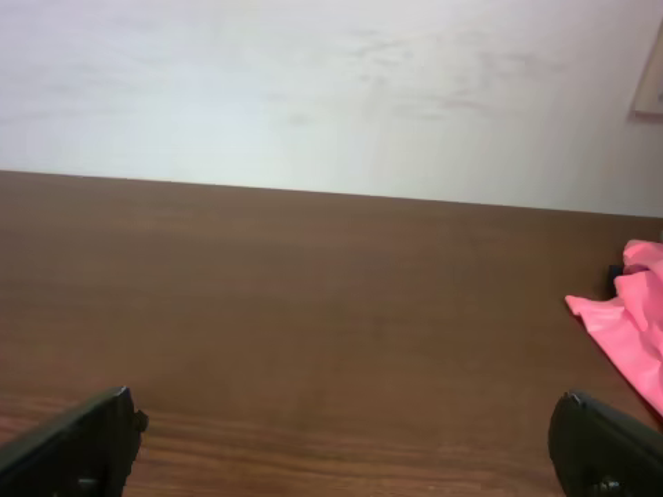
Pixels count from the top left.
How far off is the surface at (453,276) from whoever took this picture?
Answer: about 456 mm
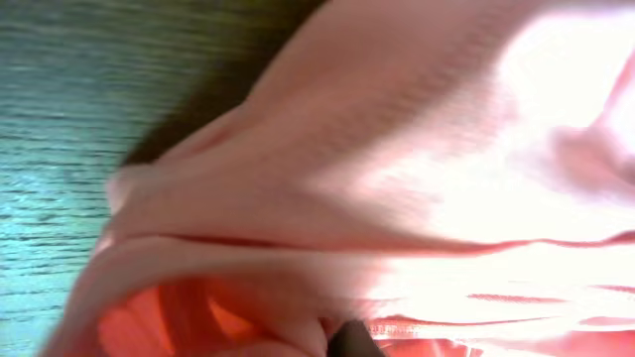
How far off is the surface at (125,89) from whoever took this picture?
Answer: about 61 mm
